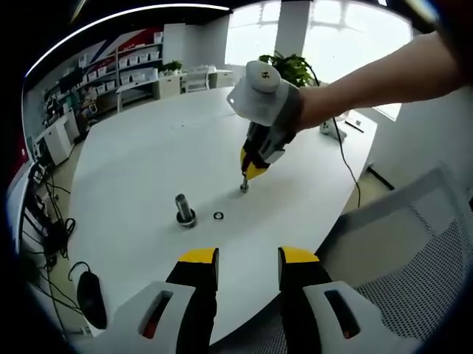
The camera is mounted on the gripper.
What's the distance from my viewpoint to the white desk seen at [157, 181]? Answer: 33.4 cm
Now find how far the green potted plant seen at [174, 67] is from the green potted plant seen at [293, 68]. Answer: 303.0 cm
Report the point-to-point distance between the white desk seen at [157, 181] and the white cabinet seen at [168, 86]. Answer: 296.4 cm
